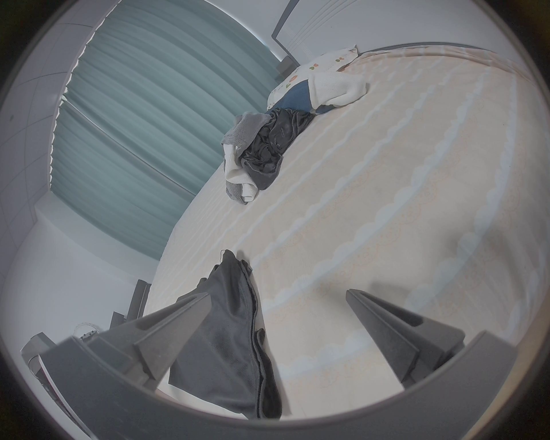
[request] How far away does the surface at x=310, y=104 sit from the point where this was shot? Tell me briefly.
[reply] Roughly 31.7 centimeters.
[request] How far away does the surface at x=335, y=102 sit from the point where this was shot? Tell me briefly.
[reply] Roughly 28.1 centimeters.
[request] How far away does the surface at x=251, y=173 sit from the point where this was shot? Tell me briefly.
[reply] Roughly 33.5 centimeters.
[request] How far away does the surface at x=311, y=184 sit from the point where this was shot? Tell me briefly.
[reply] Roughly 23.0 centimeters.
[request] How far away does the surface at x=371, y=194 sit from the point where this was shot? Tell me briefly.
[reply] Roughly 14.6 centimeters.
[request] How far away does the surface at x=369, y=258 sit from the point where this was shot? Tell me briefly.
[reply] Roughly 11.9 centimeters.
